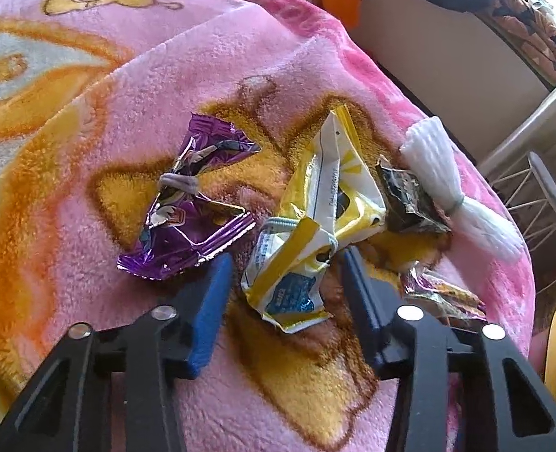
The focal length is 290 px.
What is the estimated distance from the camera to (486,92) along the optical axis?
979 mm

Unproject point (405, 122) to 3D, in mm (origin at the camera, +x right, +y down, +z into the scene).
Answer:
(114, -89, 230)

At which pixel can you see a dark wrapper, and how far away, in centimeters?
[406, 199], 16.6 centimeters

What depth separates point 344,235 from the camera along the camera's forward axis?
0.418 feet

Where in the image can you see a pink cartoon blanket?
(44, 43)

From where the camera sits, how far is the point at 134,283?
101 millimetres

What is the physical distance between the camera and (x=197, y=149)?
0.377 ft

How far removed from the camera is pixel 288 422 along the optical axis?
0.100 m

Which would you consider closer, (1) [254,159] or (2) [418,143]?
(1) [254,159]

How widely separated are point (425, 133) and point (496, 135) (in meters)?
1.308

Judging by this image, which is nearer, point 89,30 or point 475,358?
point 475,358

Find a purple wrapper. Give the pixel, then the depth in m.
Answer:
(187, 218), 0.109 m

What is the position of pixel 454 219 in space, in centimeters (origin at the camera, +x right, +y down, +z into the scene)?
(13.7, -0.1, 19.9)

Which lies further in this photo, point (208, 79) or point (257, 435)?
point (208, 79)

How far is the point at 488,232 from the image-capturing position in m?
0.186

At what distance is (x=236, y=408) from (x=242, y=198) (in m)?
0.096

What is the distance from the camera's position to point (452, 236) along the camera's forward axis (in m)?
0.207

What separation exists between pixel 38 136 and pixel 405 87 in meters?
1.552

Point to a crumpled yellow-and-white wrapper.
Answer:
(321, 209)

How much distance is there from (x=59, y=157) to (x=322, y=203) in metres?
0.117

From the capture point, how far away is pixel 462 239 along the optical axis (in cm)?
20.4
